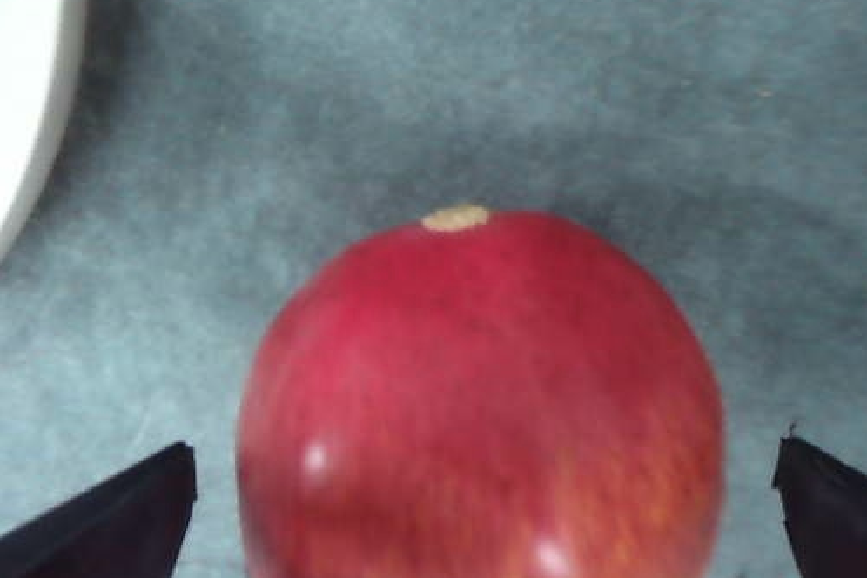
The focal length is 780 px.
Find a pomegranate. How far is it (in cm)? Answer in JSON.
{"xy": [481, 446], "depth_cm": 9.3}
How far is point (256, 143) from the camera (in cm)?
17.0
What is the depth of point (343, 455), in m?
0.10
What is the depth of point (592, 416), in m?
0.10
